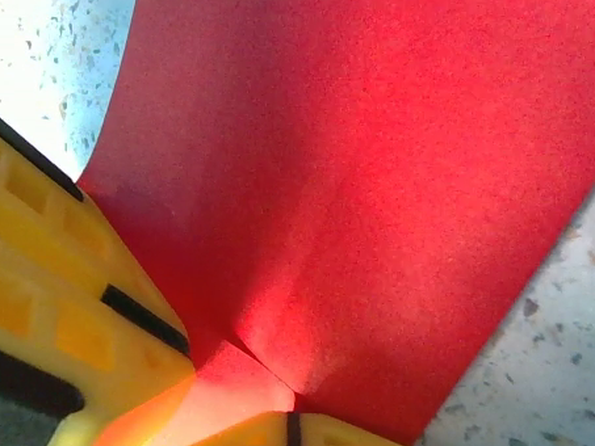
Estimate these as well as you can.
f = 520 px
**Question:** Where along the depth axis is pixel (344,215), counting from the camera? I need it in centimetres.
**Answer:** 9

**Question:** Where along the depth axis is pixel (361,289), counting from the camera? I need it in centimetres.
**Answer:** 8

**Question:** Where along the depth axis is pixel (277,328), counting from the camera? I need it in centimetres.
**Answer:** 9

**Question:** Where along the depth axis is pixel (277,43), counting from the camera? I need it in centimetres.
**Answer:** 9

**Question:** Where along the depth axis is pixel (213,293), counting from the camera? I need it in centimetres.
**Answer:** 10

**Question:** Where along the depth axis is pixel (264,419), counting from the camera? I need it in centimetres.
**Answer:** 8

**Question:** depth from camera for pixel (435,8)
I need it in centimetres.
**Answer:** 8

